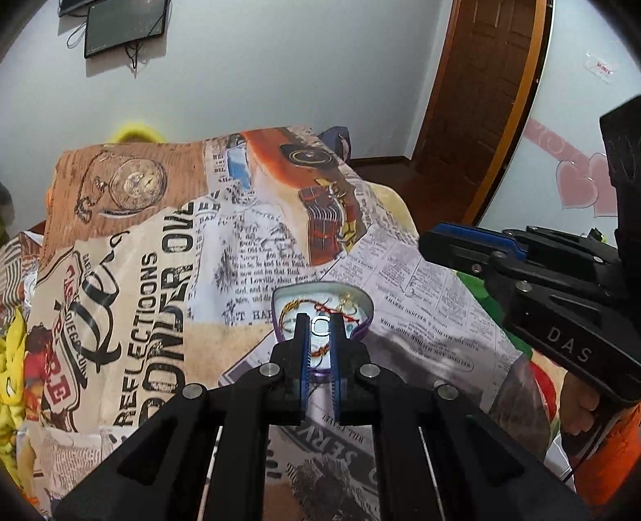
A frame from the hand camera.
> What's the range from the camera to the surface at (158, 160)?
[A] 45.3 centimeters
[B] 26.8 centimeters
A
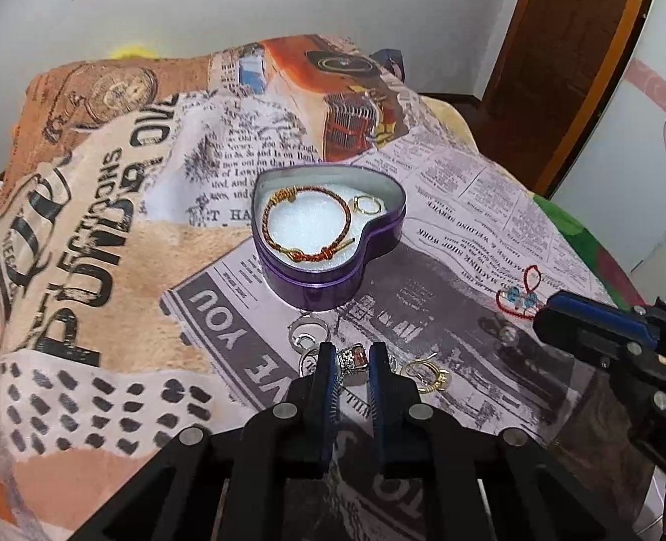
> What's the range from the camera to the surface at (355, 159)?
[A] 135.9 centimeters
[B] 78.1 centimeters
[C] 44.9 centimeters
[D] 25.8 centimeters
D
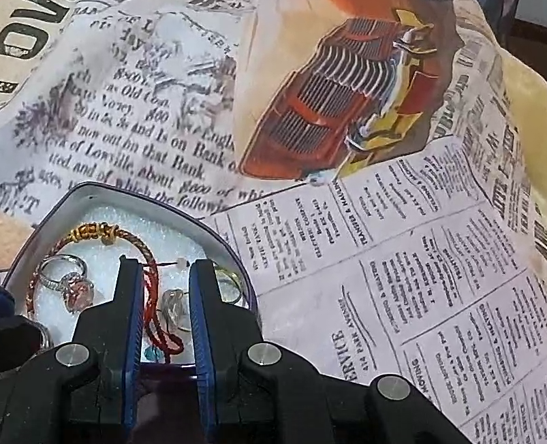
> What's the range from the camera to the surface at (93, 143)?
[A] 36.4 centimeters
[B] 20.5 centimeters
B
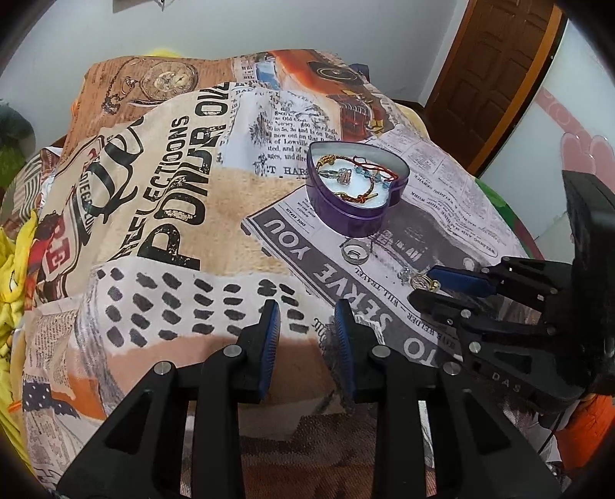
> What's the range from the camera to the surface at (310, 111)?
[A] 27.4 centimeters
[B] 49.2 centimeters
A
